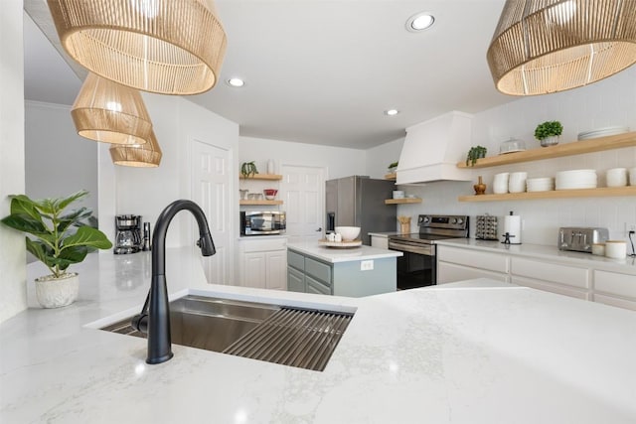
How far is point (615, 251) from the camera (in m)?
2.055
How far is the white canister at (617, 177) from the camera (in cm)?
217.0
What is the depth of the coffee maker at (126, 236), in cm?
244.7
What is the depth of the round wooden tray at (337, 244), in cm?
241.7
